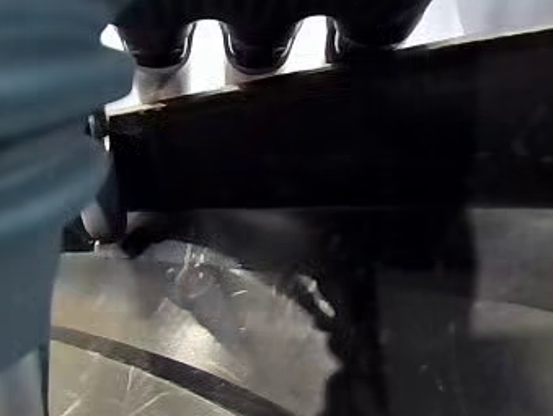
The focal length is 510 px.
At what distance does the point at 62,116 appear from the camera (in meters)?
0.056

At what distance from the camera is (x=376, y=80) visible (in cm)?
12.8

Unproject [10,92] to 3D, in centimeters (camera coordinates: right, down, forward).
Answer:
(-2.6, -1.1, 4.9)

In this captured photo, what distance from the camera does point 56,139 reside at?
57 millimetres

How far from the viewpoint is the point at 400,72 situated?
0.412 ft

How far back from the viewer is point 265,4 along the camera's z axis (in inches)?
3.50

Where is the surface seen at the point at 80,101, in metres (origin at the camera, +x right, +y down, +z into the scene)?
(-0.022, -0.012, 0.057)

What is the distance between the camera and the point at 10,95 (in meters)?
0.049

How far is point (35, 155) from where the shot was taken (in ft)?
0.179

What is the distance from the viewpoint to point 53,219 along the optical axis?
0.058 meters

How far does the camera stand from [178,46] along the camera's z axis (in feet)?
0.431
